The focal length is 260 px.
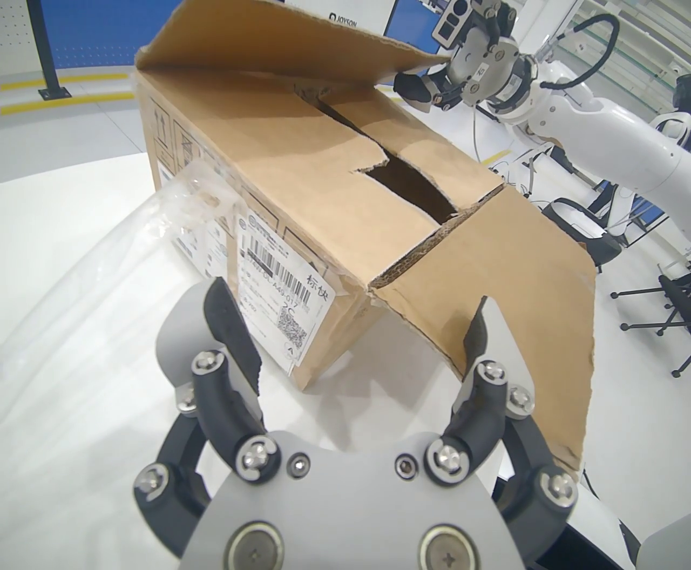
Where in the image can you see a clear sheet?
(107,302)

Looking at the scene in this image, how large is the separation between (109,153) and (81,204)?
1285 mm

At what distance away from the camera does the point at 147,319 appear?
9.00 inches

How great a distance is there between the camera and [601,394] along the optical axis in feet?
4.562

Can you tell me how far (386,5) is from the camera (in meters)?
2.342

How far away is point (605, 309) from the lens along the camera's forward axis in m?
1.940

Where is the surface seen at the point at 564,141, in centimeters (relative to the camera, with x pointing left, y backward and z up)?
(-29.3, -33.4, 19.8)

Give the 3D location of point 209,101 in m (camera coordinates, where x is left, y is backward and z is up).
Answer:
(0.097, -0.168, 0.125)

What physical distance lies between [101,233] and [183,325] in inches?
11.23

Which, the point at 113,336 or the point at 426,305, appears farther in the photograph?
the point at 113,336

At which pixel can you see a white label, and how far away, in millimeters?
(279, 302), 184 millimeters

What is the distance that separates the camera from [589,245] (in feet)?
6.796

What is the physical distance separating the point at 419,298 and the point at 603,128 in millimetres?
391

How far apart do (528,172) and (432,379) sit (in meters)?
3.781

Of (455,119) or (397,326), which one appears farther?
(455,119)

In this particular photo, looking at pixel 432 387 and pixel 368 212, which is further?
pixel 432 387

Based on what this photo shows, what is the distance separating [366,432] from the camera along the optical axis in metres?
0.242

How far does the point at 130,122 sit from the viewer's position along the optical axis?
129.2cm

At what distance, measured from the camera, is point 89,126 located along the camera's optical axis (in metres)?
1.169
